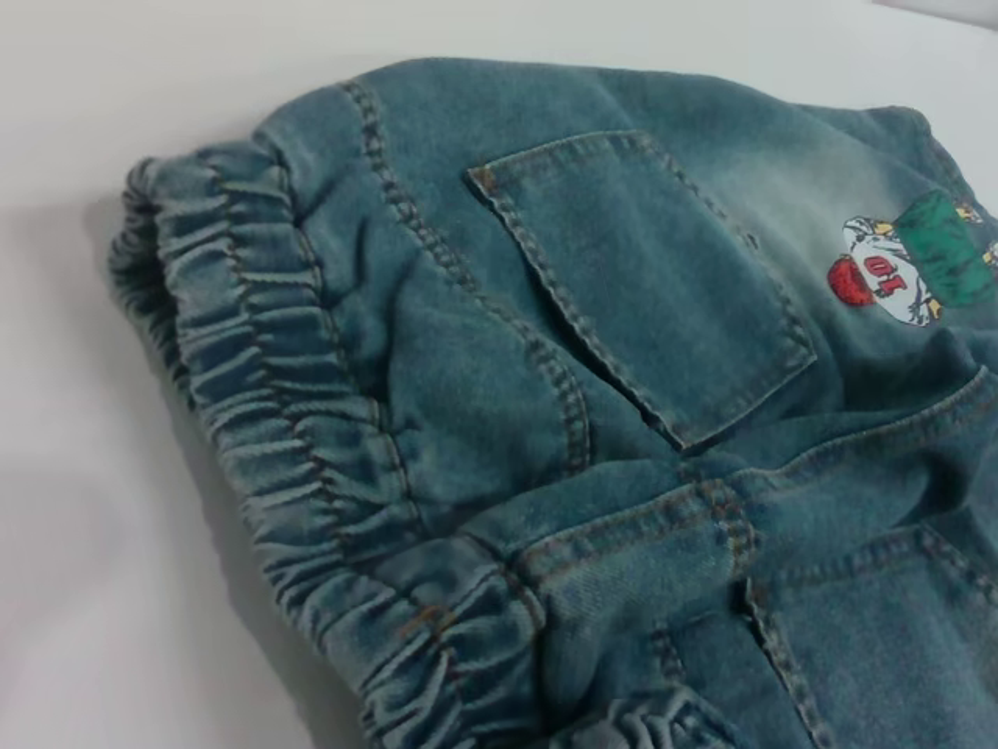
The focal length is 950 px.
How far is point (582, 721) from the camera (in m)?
0.226
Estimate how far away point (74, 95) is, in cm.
26.6
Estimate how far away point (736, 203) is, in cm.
40.7
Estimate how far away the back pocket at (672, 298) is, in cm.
34.7
